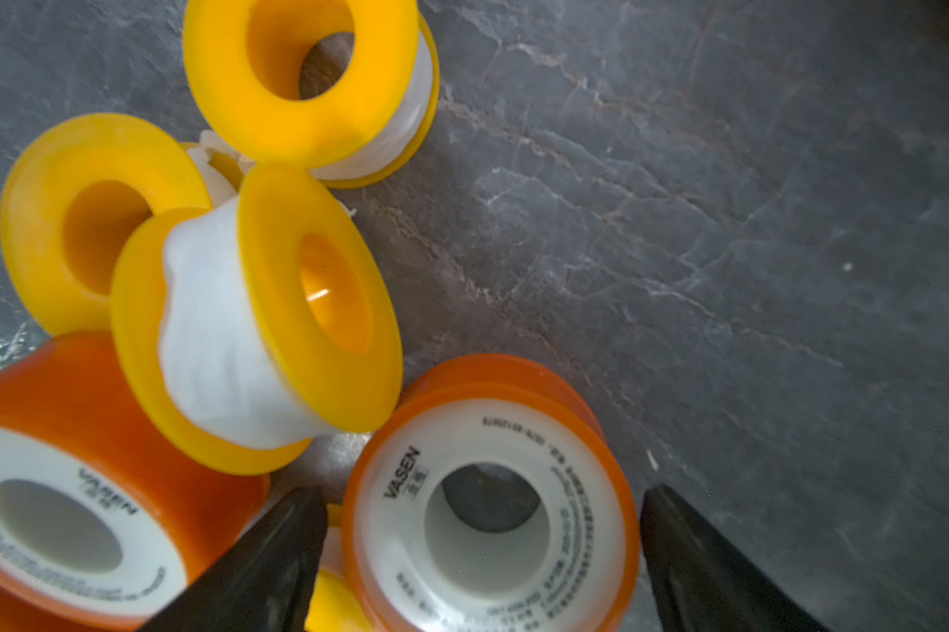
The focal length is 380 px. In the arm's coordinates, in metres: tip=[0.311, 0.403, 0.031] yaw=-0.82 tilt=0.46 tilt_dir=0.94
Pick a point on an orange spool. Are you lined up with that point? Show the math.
Orange spool: pixel (586, 509)
Going straight down, the gripper lands at: (490, 466)
Error right in the picture ≈ 0.025 m
Error up in the picture ≈ 0.002 m
Picture right, in the arm's axes = (cos(yaw), sin(yaw)) = (cos(-0.82), sin(-0.82)) = (0.682, -0.731)
Picture up, in the arm's axes = (-sin(yaw), cos(yaw)) = (0.731, 0.682)
Move = error right × picture right + error up × picture up = 0.025 × (0.682, -0.731) + 0.002 × (0.731, 0.682) = (0.019, -0.017) m
New position = tip + move = (0.311, 0.403) + (0.019, -0.017) = (0.330, 0.386) m
Distance to move = √(0.019² + (-0.017)²) = 0.025 m
Lined up (within 0.02 m)? 0.025 ≥ 0.02, so no
